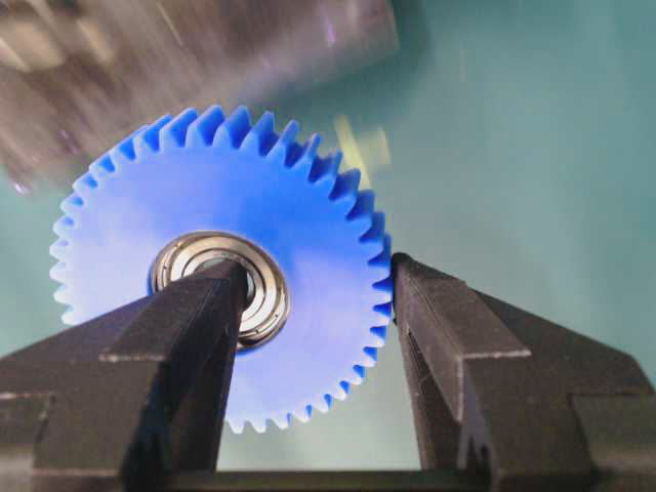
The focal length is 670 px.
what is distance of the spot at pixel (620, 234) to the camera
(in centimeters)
25.7 centimeters.
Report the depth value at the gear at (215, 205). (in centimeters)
14.7 centimeters.
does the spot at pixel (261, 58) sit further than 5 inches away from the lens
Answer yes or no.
Yes.
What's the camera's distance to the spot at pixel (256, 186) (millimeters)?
144 millimeters.
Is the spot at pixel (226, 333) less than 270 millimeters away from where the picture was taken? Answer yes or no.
Yes.
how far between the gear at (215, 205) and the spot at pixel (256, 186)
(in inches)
0.4 inches.
